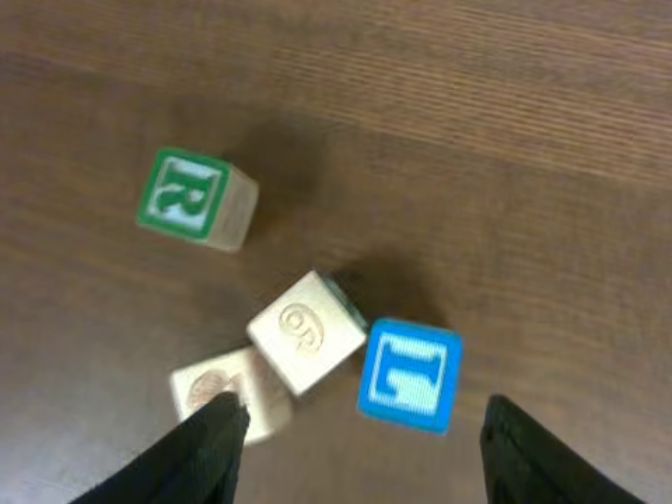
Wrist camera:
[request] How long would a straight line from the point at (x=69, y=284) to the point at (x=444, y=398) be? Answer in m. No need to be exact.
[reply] ~0.17 meters
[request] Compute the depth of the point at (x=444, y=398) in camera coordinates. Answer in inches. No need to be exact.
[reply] ~6 inches
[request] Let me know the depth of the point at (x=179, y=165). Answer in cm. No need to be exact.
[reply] ~17 centimeters
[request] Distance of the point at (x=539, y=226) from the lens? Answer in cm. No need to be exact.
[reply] ~17 centimeters
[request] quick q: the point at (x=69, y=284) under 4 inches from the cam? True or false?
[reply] False
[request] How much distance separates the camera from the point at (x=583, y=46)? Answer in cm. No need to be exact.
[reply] ~18 centimeters
